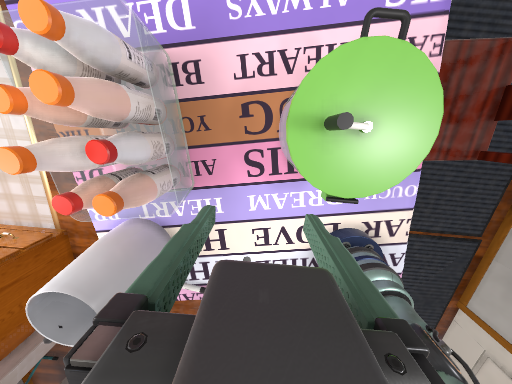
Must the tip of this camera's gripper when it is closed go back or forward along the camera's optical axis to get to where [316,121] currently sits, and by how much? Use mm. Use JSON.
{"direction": "forward", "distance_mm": 134}

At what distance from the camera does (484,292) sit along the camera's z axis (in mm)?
1380

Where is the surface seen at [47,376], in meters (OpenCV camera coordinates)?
(-2.253, 1.994, 1.967)

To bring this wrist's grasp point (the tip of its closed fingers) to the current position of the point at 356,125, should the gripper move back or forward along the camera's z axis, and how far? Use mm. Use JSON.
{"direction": "forward", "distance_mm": 118}

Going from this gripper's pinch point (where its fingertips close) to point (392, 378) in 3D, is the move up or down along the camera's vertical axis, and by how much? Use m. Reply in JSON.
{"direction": "down", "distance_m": 0.022}

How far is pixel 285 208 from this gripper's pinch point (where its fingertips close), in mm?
360

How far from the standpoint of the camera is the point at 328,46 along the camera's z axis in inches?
15.74

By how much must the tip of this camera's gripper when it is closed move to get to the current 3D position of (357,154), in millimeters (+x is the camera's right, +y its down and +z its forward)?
(172, -89, 148)

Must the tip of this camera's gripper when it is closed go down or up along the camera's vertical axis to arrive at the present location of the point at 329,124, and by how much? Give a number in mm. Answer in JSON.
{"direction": "up", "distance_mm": 122}

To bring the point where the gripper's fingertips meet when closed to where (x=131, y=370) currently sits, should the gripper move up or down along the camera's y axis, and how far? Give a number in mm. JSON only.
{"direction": "down", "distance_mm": 17}

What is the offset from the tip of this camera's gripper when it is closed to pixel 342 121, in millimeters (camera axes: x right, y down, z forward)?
(109, -116, 71)

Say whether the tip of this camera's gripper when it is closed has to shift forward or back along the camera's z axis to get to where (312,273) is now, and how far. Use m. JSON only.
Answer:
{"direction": "back", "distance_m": 0.121}

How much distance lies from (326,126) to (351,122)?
0.04 meters

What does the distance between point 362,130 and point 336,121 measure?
8.4 centimetres

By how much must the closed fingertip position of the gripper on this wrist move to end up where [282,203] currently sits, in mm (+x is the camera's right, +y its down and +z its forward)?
(71, 9, 346)

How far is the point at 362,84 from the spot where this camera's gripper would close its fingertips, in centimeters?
27.6

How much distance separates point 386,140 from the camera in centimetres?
30.7

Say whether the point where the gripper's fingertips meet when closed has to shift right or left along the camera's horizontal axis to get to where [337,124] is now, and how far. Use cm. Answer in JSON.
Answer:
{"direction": "right", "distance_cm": 10.3}

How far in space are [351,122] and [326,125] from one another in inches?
1.74

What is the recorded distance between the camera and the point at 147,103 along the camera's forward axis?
0.36 meters
